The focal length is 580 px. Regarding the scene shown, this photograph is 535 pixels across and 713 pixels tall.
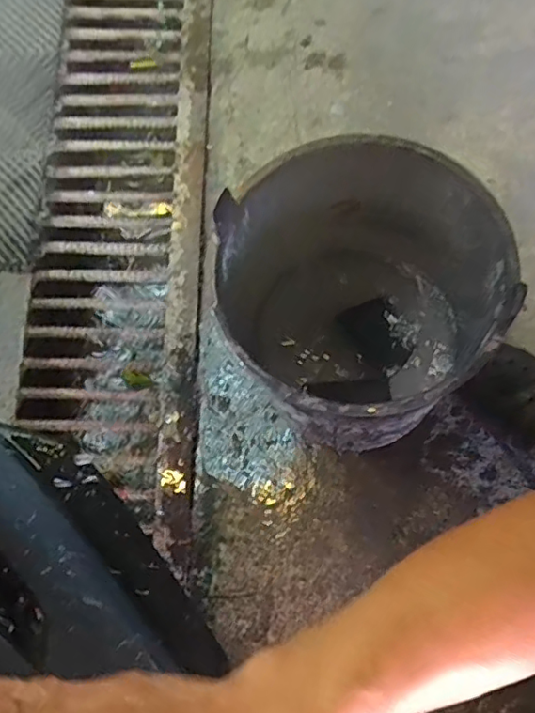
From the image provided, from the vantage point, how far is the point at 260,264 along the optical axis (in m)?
0.816

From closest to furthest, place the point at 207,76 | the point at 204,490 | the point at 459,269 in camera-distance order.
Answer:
the point at 459,269
the point at 204,490
the point at 207,76

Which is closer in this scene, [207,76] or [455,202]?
[455,202]

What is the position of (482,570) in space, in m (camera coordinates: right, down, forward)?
(0.110, 0.109, 0.279)

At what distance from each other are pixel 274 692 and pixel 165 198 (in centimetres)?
85.6

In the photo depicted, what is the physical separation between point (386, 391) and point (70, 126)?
2.337 feet

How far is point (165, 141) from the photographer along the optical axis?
103.9 centimetres

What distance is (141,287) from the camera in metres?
0.928

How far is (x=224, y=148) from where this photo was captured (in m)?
1.003

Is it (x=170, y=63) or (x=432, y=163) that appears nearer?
(x=432, y=163)

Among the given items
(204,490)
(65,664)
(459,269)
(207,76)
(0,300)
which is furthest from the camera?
(207,76)

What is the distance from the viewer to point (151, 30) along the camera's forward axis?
1.082 meters

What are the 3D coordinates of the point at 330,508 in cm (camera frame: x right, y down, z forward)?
(8.6, 20.9, 76.5)

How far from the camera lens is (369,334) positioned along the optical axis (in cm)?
74.5

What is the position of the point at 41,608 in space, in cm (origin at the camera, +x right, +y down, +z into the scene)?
(-20.3, 22.7, 51.2)

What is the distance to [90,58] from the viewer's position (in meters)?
1.071

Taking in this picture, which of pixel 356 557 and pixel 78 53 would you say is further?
pixel 78 53

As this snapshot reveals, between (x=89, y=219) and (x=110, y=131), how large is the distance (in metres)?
0.167

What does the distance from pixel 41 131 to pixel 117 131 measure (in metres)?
0.119

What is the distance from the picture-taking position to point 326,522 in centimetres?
76.0

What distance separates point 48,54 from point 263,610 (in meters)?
0.990

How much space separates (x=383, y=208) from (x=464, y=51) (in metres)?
0.462

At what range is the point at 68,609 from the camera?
51.6 centimetres
